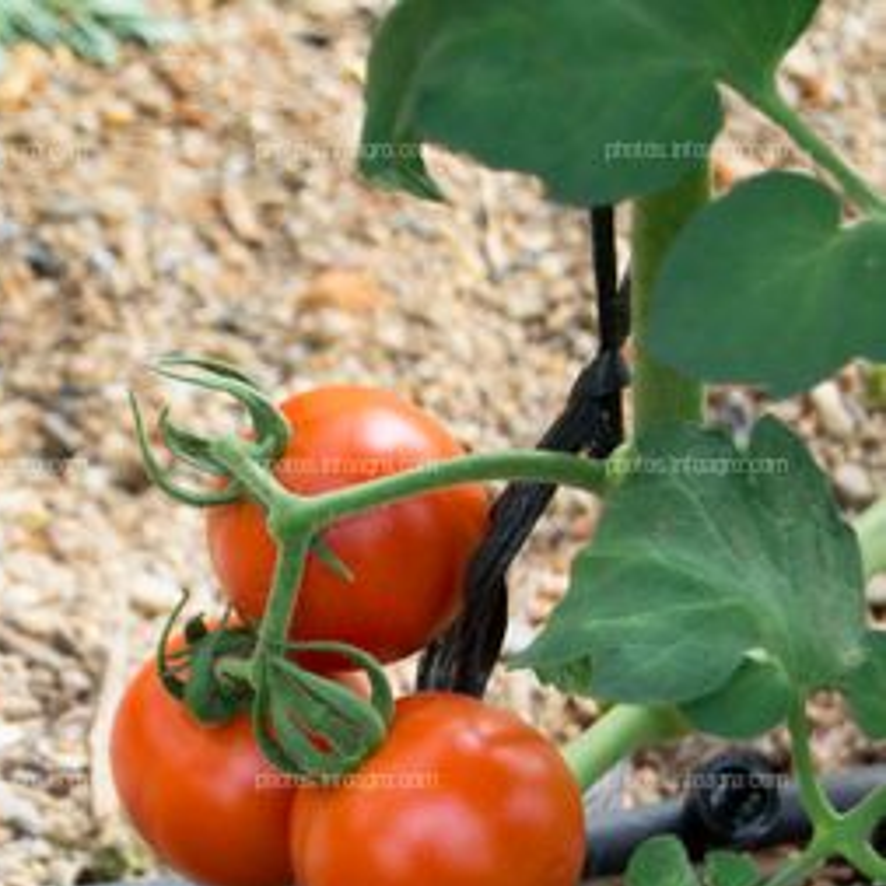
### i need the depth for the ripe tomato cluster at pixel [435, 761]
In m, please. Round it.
0.91 meters

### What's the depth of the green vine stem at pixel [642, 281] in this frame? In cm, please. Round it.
93 centimeters

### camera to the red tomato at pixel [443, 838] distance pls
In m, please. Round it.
0.91 meters

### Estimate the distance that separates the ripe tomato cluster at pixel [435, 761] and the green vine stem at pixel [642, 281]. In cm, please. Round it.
13 centimeters

